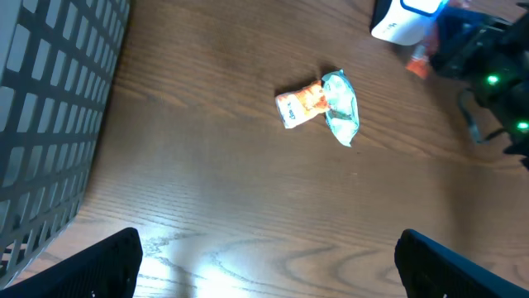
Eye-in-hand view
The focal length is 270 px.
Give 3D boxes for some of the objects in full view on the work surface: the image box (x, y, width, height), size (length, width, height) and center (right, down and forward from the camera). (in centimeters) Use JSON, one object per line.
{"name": "light blue plastic wrapper", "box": [322, 70, 38, 77], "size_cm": [11.3, 4.3, 5.0], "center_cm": [11.5, -5.9, 42.3]}

